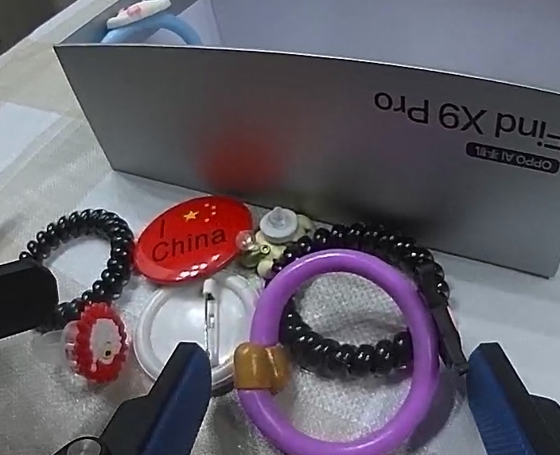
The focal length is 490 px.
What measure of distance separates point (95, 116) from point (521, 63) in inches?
6.79

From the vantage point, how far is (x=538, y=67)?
171mm

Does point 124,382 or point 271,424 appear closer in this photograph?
point 271,424

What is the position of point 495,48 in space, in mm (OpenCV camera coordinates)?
(86, -74, 176)

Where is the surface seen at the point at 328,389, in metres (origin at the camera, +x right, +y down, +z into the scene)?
(0.012, 0.043, 0.123)

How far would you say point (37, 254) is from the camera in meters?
0.172

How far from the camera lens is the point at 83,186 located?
0.663 ft

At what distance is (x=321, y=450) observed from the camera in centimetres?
10.7

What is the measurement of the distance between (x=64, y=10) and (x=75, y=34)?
280 mm

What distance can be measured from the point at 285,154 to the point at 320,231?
1.02 inches

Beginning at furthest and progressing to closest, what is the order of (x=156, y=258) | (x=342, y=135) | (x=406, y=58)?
(x=406, y=58), (x=156, y=258), (x=342, y=135)

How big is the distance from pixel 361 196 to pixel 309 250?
2.2 cm

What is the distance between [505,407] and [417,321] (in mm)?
35

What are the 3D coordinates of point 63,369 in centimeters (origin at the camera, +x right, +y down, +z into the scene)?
(-7.0, 4.5, 14.2)

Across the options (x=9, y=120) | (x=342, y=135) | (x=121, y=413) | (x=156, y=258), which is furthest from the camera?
(x=9, y=120)

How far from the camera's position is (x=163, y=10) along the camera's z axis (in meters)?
0.183

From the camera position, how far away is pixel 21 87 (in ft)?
0.959

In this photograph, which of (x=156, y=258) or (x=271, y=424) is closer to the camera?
(x=271, y=424)

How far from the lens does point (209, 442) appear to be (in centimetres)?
11.9

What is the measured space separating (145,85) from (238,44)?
0.103 m

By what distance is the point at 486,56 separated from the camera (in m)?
0.181

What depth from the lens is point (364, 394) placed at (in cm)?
12.0

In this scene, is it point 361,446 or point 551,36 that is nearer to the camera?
point 361,446
